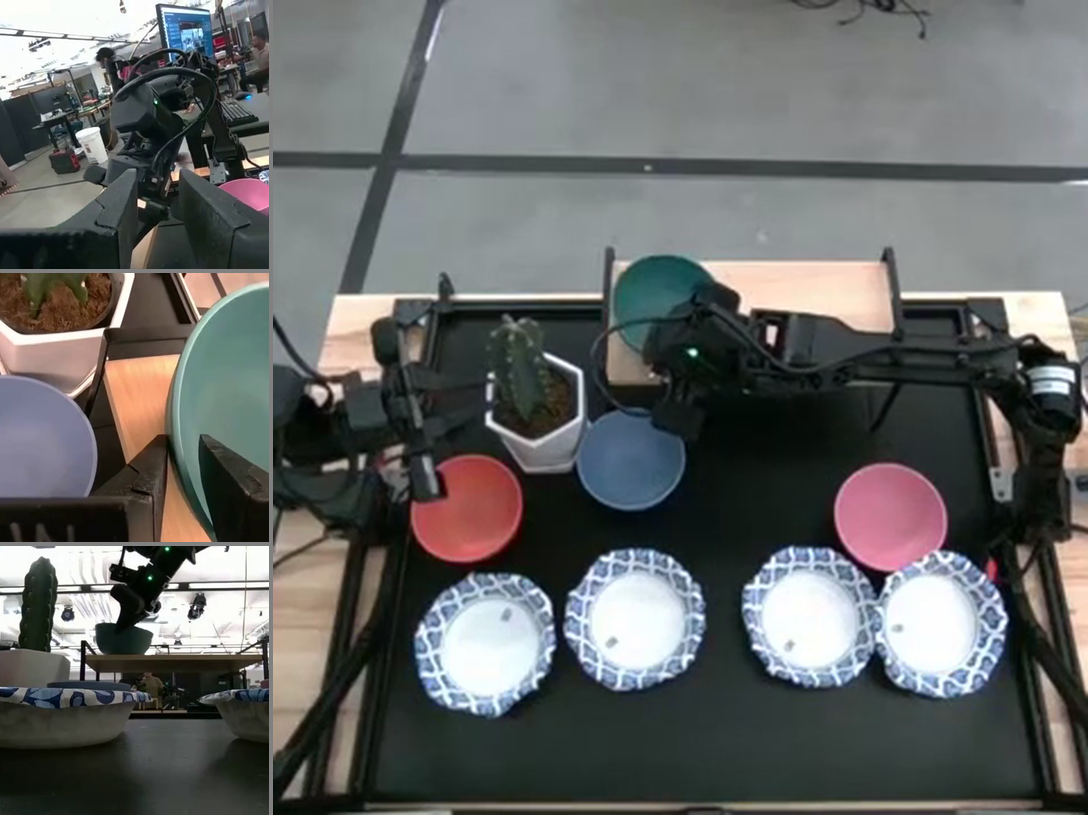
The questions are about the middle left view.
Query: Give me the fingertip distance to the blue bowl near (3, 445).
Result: 21.7cm.
